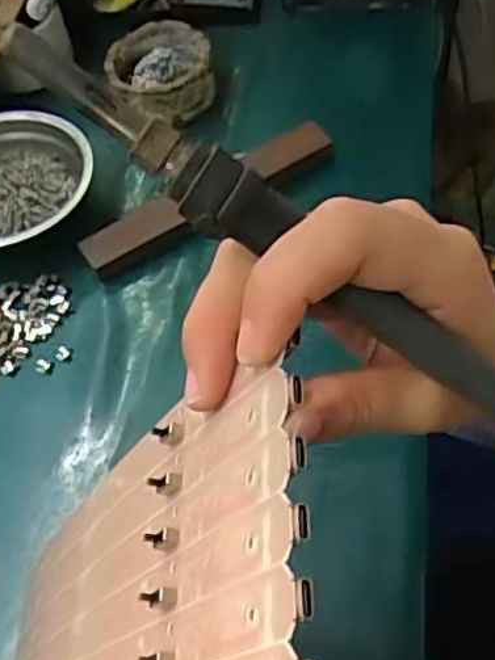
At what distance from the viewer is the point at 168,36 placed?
0.65 m

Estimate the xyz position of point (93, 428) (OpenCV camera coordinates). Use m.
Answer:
(-0.096, 0.062, 0.465)

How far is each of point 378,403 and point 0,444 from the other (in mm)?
333

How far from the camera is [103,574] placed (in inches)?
10.23

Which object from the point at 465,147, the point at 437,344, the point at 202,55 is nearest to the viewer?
the point at 437,344

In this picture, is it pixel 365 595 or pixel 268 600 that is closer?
pixel 268 600

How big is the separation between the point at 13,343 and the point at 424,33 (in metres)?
0.49

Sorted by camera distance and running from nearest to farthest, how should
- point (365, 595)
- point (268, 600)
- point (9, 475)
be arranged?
point (268, 600) < point (365, 595) < point (9, 475)

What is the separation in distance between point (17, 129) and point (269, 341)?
1.565 ft

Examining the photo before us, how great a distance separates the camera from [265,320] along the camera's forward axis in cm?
18.5

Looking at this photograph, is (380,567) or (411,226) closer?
(411,226)

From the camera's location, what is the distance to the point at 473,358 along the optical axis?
210mm

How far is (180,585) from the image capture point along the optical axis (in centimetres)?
20.2

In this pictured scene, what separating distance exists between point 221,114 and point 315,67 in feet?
0.39

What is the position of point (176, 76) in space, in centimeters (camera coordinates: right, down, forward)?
(-5.7, -20.3, 63.2)

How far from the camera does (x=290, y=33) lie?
2.290 feet

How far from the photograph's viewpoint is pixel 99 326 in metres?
0.51

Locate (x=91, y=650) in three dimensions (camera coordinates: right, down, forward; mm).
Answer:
(-54, 111, 251)

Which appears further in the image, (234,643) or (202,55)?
(202,55)

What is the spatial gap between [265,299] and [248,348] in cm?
1.4

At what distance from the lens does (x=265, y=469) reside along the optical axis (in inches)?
7.07

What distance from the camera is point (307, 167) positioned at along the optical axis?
1.849 ft

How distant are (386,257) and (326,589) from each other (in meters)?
0.23
